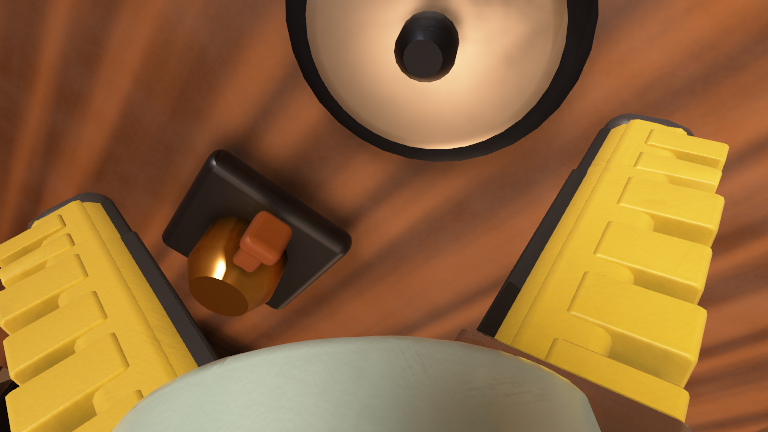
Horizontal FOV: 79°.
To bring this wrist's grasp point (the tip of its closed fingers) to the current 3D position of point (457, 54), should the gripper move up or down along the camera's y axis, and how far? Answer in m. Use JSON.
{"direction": "up", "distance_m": 0.067}

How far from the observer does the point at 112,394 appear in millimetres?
66

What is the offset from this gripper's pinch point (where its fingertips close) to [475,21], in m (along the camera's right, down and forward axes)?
(0.044, -0.077, 0.074)

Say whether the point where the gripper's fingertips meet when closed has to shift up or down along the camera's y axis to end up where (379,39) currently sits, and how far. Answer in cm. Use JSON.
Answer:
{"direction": "up", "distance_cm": 7.5}

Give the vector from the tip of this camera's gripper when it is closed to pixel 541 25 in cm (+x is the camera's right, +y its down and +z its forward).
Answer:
(6.9, -7.3, 6.9)

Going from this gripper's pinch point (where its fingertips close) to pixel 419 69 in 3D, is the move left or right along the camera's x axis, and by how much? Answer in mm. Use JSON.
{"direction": "right", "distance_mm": 21}

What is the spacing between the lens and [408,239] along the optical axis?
33.4cm

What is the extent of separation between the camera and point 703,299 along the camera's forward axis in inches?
12.34

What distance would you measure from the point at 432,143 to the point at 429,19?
65mm

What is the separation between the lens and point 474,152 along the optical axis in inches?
9.48

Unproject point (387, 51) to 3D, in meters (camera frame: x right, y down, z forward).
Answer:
(0.002, -0.073, 0.208)

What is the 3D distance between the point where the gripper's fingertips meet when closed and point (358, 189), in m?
0.196

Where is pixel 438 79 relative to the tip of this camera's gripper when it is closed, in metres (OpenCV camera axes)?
(0.029, -0.055, 0.080)

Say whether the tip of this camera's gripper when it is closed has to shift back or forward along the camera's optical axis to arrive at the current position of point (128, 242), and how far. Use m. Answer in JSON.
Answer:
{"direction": "back", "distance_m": 0.023}

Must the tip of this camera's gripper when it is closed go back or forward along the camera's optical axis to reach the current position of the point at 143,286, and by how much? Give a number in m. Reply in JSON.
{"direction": "back", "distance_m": 0.034}

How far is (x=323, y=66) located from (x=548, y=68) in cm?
10.1

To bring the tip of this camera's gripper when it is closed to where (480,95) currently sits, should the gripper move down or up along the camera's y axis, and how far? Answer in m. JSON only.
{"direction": "up", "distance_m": 0.052}

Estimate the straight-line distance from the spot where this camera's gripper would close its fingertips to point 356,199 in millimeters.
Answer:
202

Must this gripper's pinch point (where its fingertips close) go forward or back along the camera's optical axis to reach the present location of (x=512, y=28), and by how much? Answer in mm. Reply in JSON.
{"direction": "forward", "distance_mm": 72}

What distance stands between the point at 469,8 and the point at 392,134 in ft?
0.232
